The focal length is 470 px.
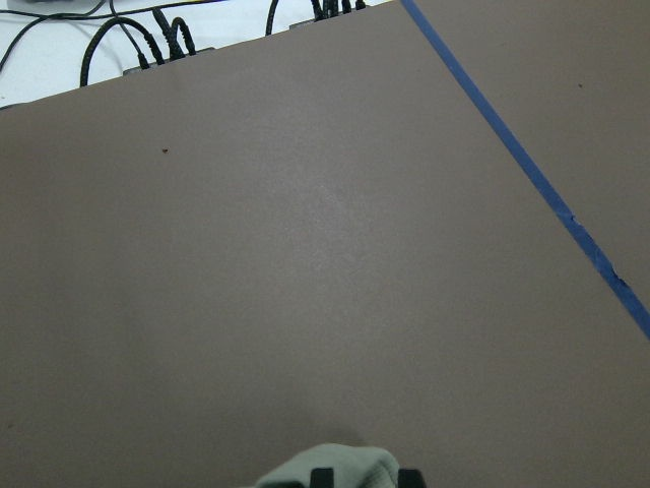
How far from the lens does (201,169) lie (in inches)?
11.90

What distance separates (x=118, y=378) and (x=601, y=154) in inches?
12.76

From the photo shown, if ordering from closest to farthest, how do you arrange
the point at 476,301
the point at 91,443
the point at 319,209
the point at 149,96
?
the point at 91,443, the point at 476,301, the point at 319,209, the point at 149,96

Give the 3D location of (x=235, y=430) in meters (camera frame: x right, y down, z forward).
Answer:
(-0.044, 0.092, 0.229)

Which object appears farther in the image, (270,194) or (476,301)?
(270,194)

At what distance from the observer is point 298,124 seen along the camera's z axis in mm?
321

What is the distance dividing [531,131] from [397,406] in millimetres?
206

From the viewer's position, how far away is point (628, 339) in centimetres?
25.3

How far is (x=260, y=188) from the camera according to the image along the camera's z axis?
11.66 inches

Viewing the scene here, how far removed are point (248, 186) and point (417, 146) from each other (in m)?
0.115

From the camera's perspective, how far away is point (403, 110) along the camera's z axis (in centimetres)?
32.8

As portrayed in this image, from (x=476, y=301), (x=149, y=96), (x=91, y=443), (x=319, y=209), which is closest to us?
(x=91, y=443)

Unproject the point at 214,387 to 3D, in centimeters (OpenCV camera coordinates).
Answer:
(-5.7, 7.4, 23.9)

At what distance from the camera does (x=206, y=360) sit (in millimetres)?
245

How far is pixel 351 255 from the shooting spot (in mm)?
274

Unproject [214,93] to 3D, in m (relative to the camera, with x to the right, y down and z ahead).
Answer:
(-0.079, -0.106, 0.333)

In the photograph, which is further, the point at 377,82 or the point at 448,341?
the point at 377,82

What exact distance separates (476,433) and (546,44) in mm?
295

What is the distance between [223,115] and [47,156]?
0.117 metres

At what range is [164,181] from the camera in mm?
298

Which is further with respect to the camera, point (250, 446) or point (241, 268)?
point (241, 268)

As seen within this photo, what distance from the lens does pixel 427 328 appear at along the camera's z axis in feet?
0.835

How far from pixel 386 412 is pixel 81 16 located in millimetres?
541
